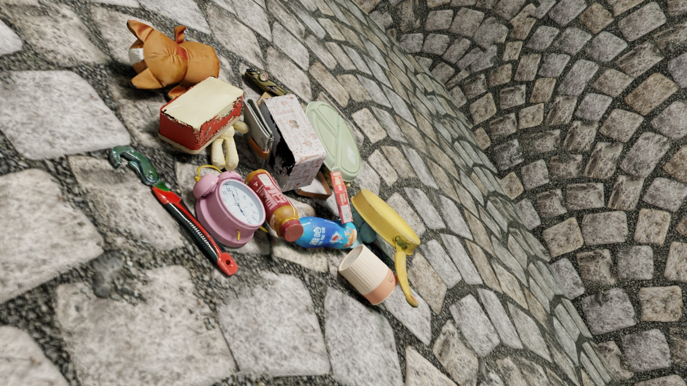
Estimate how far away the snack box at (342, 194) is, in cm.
109.6
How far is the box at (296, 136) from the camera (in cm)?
111.7
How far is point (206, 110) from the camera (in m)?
0.872
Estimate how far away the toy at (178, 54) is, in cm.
93.8
